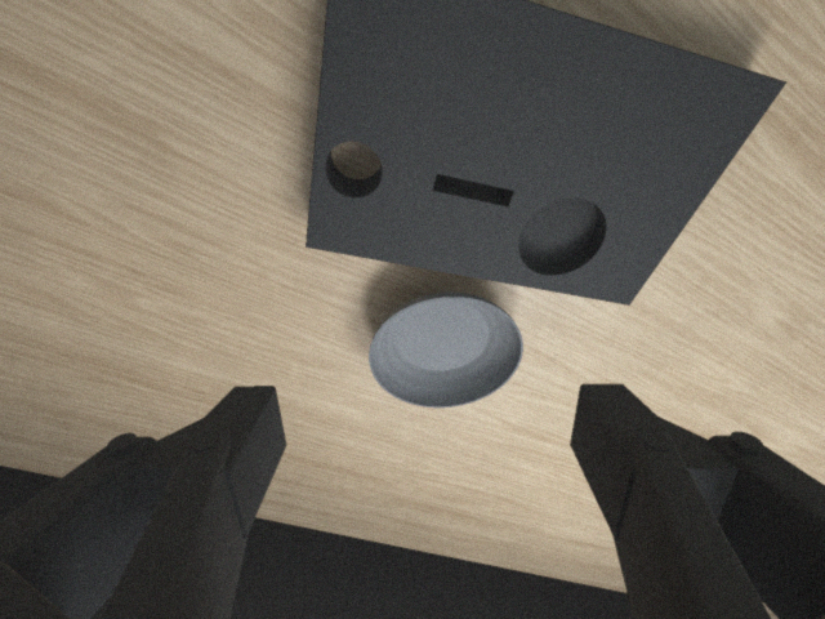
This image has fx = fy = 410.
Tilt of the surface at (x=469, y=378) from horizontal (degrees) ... 38 degrees
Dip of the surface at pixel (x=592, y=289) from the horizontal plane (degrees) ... 0 degrees
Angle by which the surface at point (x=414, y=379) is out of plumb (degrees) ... 53 degrees
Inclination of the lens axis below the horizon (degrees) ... 52 degrees
